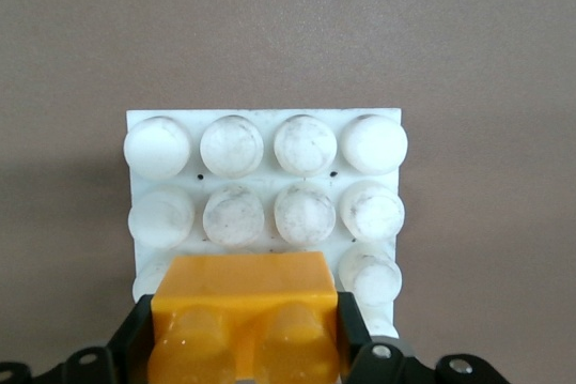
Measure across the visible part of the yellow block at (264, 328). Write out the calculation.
True span ≈ 6.1 cm
Opposite edges: (154, 332), (336, 327)
Span in the image = √((336 − 154)² + (332 − 327)²) = 182 px
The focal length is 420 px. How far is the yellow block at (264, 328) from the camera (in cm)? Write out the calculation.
Depth = focal length × true span ÷ span in the image = 420 × 6.1 ÷ 182 = 14.1 cm
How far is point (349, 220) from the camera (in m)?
0.184
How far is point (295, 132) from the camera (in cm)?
17.2
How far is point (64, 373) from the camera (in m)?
0.105
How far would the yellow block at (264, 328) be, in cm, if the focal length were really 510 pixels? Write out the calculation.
Depth = focal length × true span ÷ span in the image = 510 × 6.1 ÷ 182 = 17.1 cm
